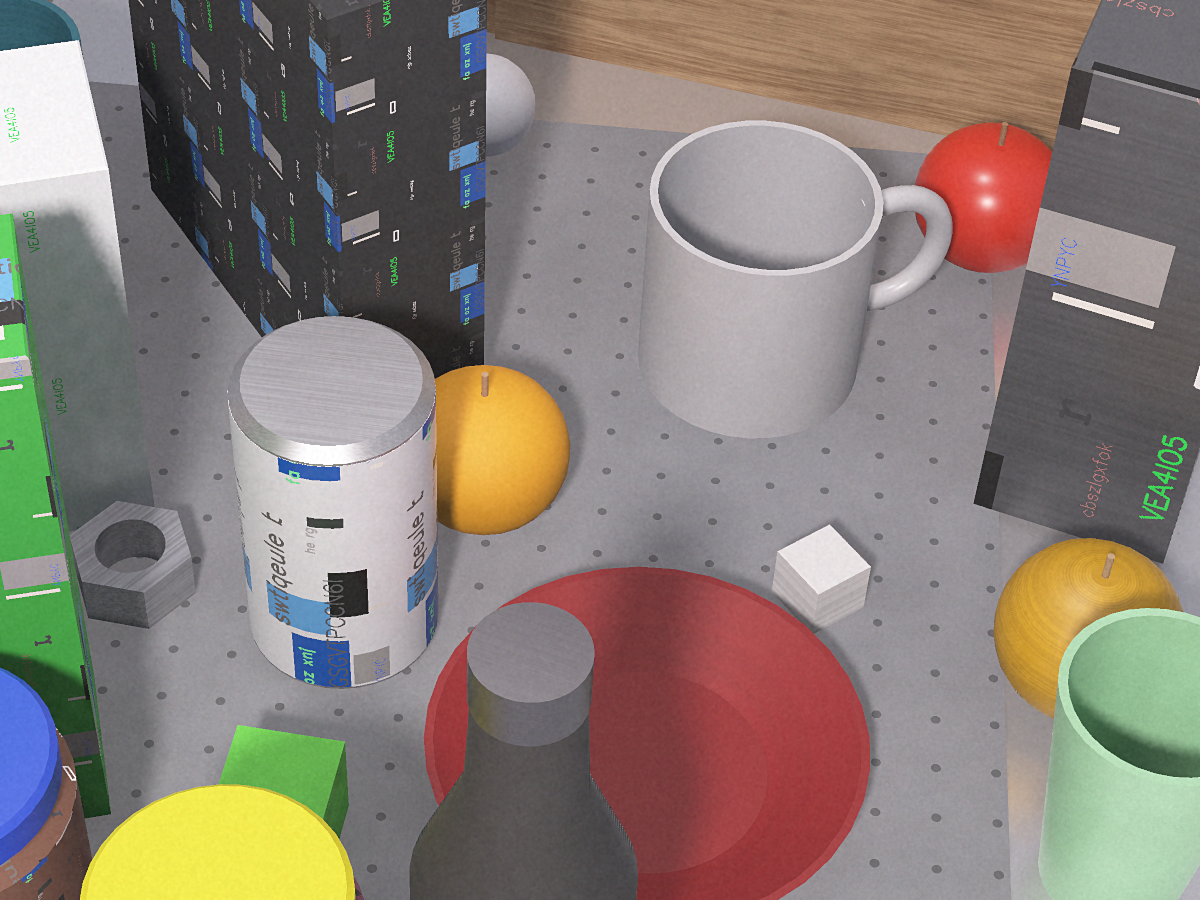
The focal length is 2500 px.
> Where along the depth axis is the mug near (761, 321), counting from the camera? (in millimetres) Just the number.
906
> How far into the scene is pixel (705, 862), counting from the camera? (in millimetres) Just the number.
815
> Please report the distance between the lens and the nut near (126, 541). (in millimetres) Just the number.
893
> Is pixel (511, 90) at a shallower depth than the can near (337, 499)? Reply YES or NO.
NO
